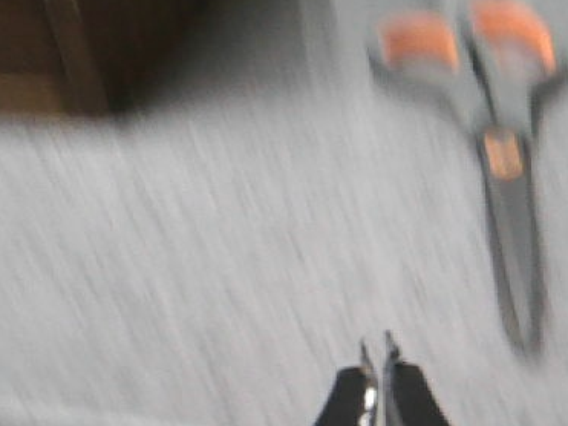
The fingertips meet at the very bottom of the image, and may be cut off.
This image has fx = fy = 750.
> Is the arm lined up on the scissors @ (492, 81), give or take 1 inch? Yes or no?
No
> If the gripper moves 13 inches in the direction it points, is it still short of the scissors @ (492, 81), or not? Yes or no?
No
